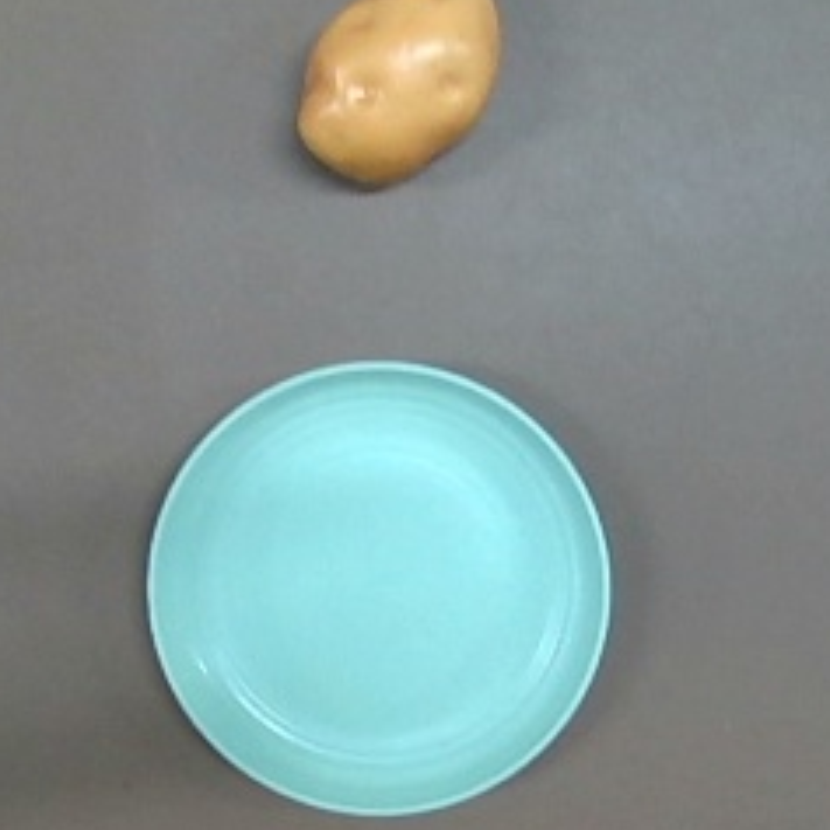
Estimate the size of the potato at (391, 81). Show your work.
True size ≈ 8.9 cm
Edge pixels: (309, 146), (491, 4)
Apparent size = √((491 - 309)² + (146 - 4)²) = 231 px
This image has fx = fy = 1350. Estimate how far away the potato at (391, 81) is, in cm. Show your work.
Distance = focal length × true size / apparent size = 1350 × 8.9 / 231 = 52.0 cm
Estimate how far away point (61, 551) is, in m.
0.597
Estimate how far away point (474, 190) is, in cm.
56.9
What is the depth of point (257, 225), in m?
0.572
